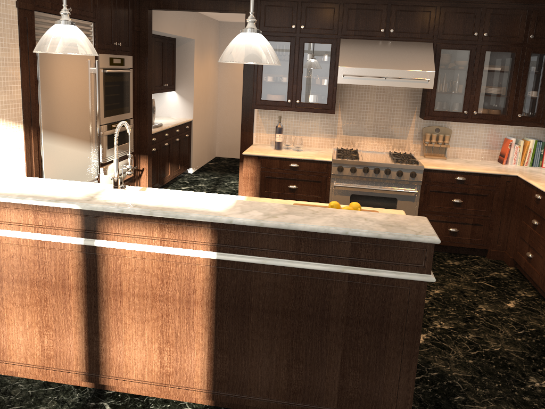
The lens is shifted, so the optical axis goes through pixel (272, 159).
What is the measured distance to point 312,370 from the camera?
2.32m

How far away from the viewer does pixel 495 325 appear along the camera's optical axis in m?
3.50

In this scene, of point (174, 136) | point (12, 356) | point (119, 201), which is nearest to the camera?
point (119, 201)

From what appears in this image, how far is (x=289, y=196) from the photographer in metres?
4.97

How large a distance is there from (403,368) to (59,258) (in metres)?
1.79

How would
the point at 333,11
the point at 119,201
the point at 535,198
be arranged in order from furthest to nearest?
1. the point at 333,11
2. the point at 535,198
3. the point at 119,201

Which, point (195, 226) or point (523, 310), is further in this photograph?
point (523, 310)

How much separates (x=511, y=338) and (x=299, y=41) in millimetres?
3310

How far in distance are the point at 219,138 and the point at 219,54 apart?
5.30ft

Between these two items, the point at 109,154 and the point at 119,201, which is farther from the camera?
the point at 109,154

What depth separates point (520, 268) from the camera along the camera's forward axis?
14.8 feet

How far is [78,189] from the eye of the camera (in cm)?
254

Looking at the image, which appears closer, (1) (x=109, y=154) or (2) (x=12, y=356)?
(2) (x=12, y=356)

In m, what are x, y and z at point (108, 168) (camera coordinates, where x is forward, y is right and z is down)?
(4.95, -1.72, 0.09)

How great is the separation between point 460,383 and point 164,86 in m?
5.67

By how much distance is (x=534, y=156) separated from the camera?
16.3 ft

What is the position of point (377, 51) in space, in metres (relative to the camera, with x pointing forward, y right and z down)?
(4.76, 1.06, -1.10)

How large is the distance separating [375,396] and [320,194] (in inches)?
108

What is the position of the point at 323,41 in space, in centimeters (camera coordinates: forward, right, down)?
(493, 53, -124)

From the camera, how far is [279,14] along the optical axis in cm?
495

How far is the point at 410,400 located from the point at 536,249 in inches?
97.0

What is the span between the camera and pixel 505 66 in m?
4.73

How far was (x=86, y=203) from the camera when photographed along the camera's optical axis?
7.59ft
